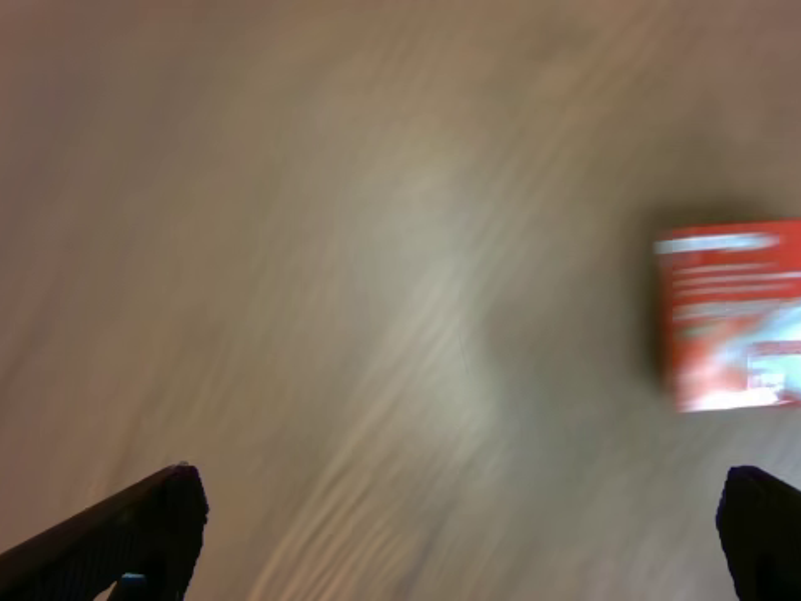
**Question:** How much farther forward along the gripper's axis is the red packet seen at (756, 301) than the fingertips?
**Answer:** 15.4 centimeters

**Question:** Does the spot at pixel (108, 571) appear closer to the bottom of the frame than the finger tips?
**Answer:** Yes

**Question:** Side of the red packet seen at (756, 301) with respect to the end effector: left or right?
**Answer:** Right

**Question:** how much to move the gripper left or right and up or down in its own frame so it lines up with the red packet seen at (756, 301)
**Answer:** Right: 13.8 centimeters, down: 3.3 centimeters

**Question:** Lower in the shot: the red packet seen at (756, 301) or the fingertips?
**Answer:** The fingertips

